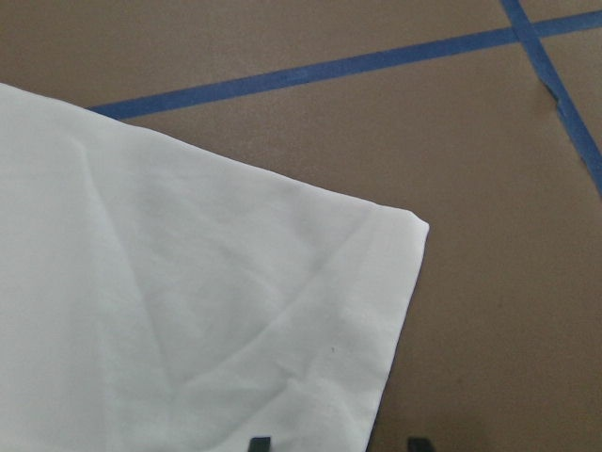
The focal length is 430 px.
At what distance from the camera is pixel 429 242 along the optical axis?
18.4 centimetres

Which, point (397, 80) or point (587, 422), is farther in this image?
point (397, 80)

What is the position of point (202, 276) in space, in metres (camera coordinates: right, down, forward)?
(-0.041, 0.021, 0.177)

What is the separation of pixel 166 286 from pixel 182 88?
9.7 centimetres

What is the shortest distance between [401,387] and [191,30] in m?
0.195

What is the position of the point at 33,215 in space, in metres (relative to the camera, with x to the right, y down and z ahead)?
(-0.115, -0.004, 0.185)

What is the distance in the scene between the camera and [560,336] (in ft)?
0.563

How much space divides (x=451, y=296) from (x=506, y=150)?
0.246ft

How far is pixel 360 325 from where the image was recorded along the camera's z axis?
17.0 centimetres

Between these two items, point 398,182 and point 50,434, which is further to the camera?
point 398,182

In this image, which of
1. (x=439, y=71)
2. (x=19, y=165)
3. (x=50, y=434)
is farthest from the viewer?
(x=439, y=71)

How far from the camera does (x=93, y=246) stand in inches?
7.12

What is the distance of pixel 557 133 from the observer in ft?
0.668

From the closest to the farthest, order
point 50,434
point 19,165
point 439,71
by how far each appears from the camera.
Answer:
point 50,434, point 19,165, point 439,71

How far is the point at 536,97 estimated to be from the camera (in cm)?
21.0

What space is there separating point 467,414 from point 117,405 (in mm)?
130

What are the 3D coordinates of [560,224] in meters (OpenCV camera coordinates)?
(0.112, 0.000, 0.188)

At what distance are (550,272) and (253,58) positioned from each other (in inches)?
6.58

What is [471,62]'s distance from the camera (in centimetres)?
21.7

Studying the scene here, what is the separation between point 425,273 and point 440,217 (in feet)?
0.086

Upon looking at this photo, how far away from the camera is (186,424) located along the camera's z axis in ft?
0.519

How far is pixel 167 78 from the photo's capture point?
0.694 ft
